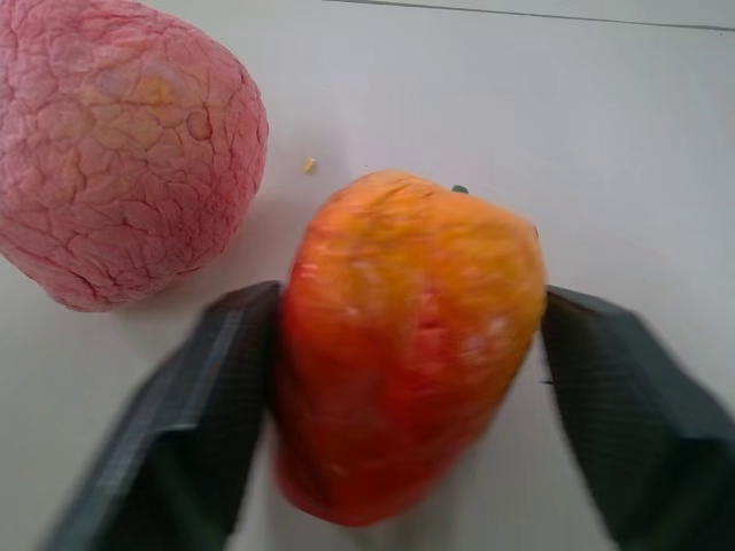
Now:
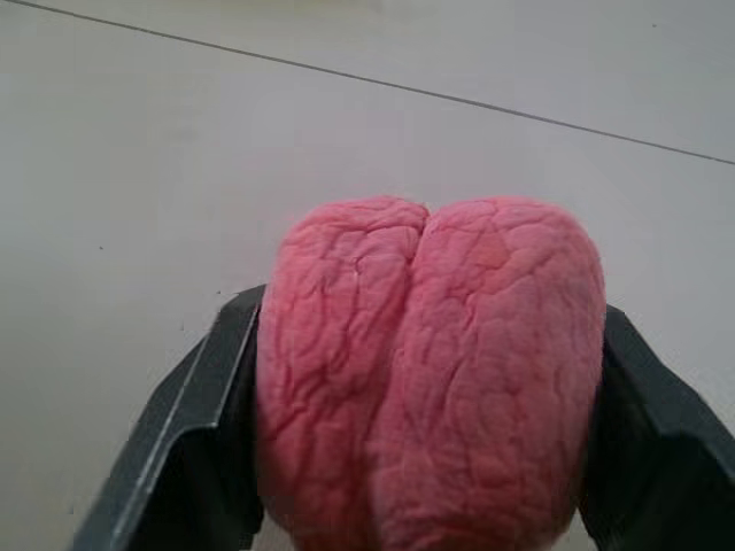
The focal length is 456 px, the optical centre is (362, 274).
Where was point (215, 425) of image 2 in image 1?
on the gripper
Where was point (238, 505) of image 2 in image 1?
on the gripper
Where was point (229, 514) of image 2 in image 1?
on the gripper
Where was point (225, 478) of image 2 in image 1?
on the gripper
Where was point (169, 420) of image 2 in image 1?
on the gripper
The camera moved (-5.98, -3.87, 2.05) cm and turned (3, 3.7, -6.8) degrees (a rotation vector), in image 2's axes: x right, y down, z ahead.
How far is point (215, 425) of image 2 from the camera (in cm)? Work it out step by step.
Match in image 1: it moves with the camera, so can't triangulate
Depth ≈ 5.4 cm
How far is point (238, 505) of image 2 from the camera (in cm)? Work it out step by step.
Match in image 1: it moves with the camera, so can't triangulate
Depth ≈ 6.2 cm
